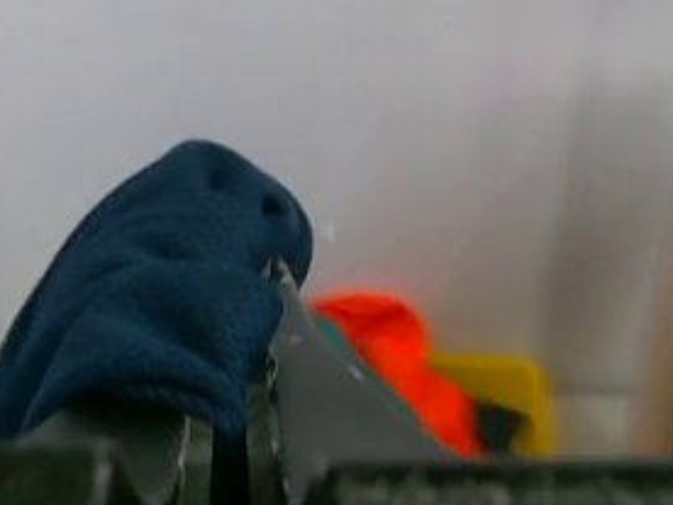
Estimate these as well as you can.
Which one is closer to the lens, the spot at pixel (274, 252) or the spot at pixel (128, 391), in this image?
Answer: spot at pixel (128, 391)
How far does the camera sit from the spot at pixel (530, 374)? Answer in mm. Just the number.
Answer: 890
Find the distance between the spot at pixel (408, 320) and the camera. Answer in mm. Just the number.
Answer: 860
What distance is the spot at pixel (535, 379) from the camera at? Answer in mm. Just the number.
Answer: 885
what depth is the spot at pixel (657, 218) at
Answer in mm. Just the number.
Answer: 825
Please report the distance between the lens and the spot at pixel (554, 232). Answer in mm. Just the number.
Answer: 833
